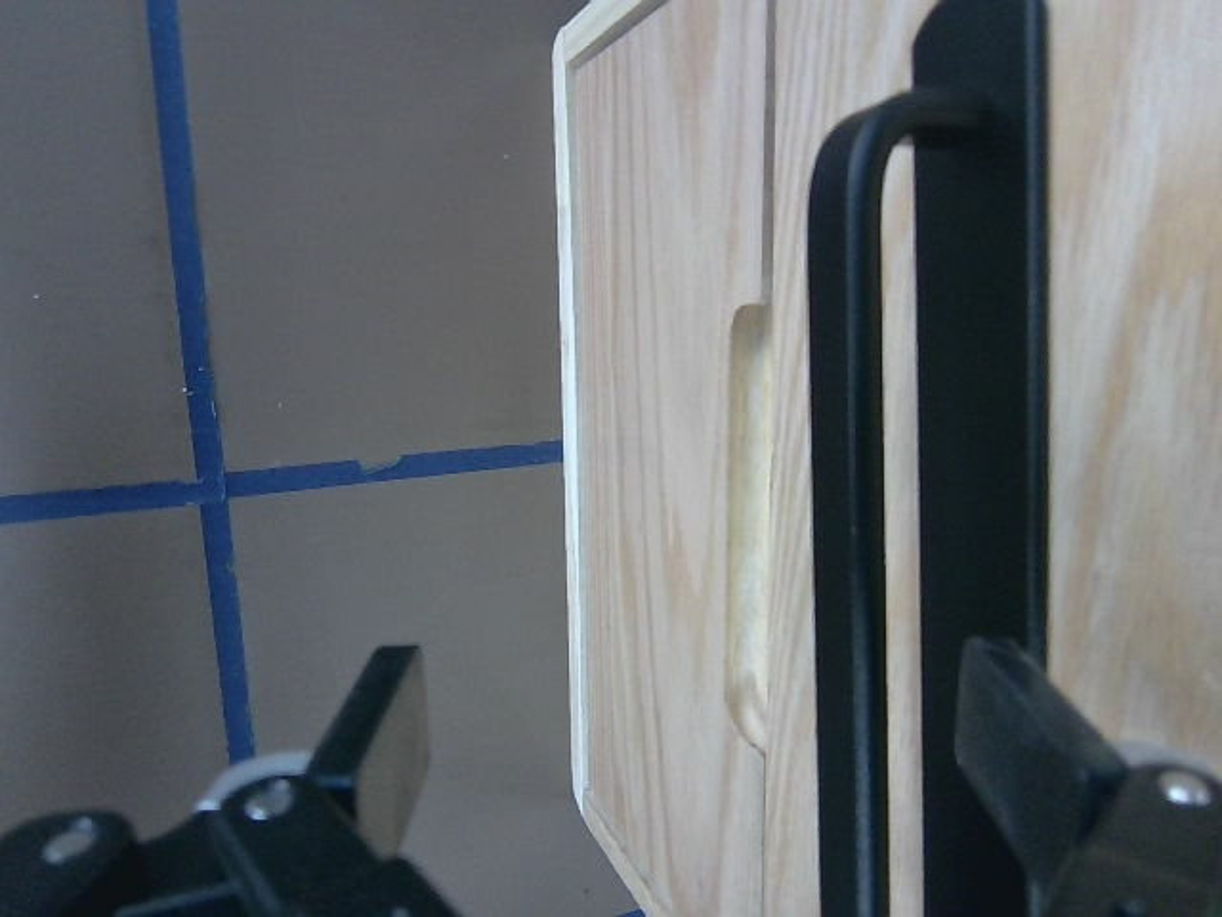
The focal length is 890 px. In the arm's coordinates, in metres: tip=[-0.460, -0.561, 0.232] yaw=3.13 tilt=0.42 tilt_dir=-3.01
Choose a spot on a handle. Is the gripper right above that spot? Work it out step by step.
Handle: pixel (974, 109)
Spot straight below the gripper: (445, 477)
Offset right in the image ≈ 0.047 m
Offset up in the image ≈ 0.097 m
Image right, in the arm's axes = (cos(yaw), sin(yaw)) = (cos(3.13), sin(3.13)) = (-1.000, 0.012)
Image up, in the arm's axes = (-sin(yaw), cos(yaw)) = (-0.012, -1.000)
Move = offset right · image right + offset up · image up = 0.047 · (-1.000, 0.012) + 0.097 · (-0.012, -1.000) = (-0.048, -0.096) m
New position = tip + move = (-0.460, -0.561) + (-0.048, -0.096) = (-0.508, -0.657) m
Distance to move = √((-0.048)² + (-0.096)²) = 0.107 m
Lined up (within 0.02 m)? 0.107 ≥ 0.02, so no
